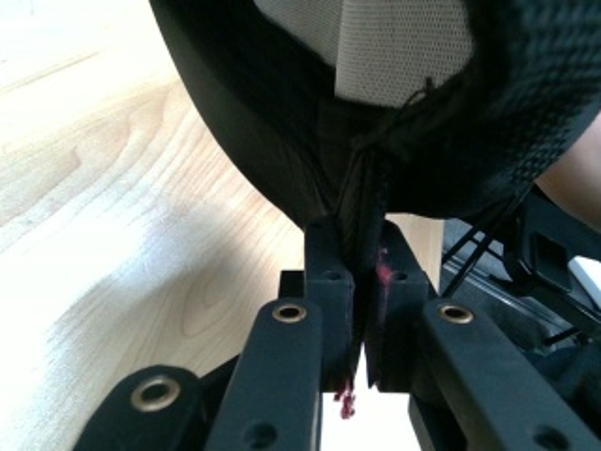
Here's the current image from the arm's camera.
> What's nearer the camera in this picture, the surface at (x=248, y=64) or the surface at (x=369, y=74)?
surface at (x=369, y=74)
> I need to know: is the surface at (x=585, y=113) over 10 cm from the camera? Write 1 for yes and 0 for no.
0
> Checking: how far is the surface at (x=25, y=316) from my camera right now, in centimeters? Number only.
18.8
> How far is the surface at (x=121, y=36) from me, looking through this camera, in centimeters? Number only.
38.0
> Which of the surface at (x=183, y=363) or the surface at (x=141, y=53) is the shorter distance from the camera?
surface at (x=183, y=363)
